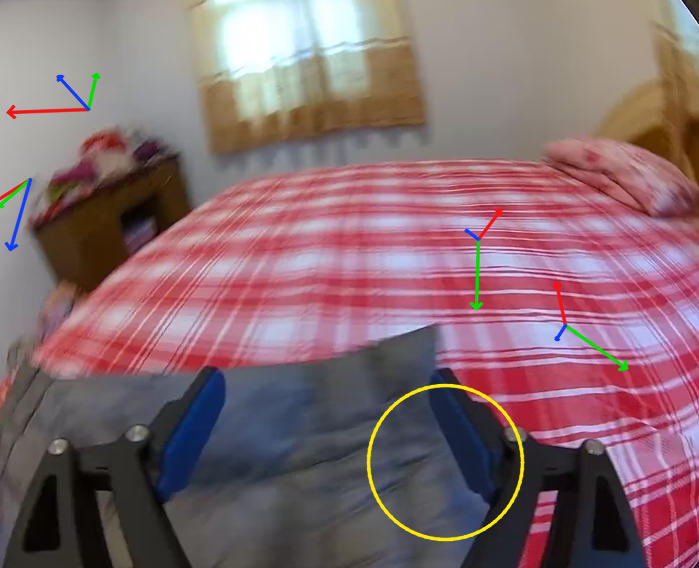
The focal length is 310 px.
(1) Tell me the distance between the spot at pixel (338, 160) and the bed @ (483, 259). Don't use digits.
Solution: One hundred seventy-three centimetres
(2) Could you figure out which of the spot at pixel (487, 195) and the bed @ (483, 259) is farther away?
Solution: The spot at pixel (487, 195)
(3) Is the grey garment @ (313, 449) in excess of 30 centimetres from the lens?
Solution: No
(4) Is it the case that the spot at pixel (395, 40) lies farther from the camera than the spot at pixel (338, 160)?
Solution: No
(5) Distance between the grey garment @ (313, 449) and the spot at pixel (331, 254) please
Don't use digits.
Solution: Thirty-six centimetres
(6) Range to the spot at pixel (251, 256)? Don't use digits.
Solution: Fifty-six centimetres
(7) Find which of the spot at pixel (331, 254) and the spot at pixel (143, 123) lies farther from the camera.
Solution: The spot at pixel (143, 123)
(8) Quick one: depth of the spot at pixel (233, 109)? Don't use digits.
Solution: One hundred seventy-five centimetres
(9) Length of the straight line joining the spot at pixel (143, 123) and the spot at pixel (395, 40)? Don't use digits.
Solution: Two hundred two centimetres
